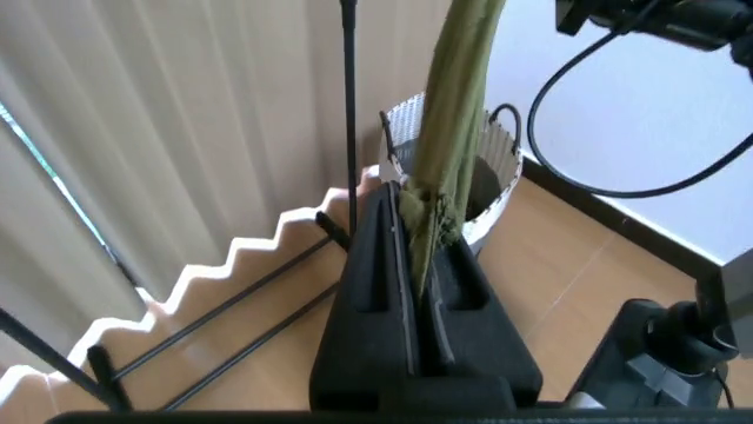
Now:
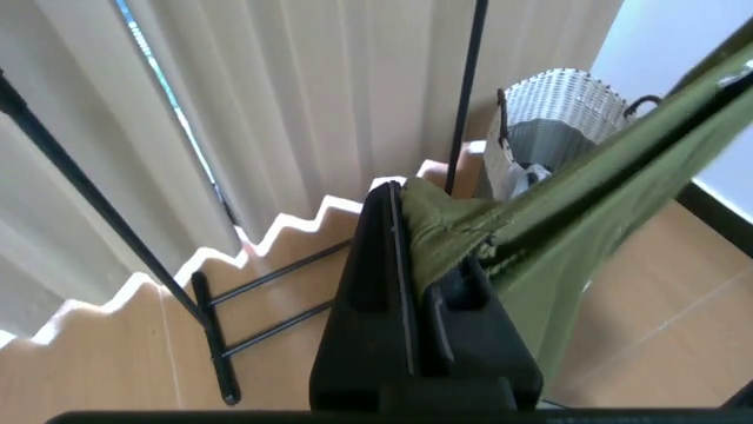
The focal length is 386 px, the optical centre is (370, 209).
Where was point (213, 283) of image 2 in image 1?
[116, 355]
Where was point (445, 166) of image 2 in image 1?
[347, 192]
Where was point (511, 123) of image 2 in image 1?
[399, 142]
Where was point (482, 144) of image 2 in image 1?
[377, 166]
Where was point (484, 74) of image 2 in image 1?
[363, 103]
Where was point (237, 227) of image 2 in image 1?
[138, 288]
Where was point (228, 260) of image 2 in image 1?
[132, 326]
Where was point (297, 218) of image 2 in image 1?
[205, 266]
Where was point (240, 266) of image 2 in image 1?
[147, 330]
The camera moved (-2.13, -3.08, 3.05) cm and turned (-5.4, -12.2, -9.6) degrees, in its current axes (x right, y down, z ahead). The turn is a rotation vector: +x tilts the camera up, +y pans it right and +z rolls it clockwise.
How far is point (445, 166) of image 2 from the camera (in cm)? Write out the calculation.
In image 1: (347, 192)
Lens distortion: small
With the camera's turn undone = (347, 192) rotated by (5.4, 12.2, 9.6) degrees = (436, 158)
Shift in x = 436 - 445 = -9 px, too small to triangulate
Depth ~ 136.3 cm
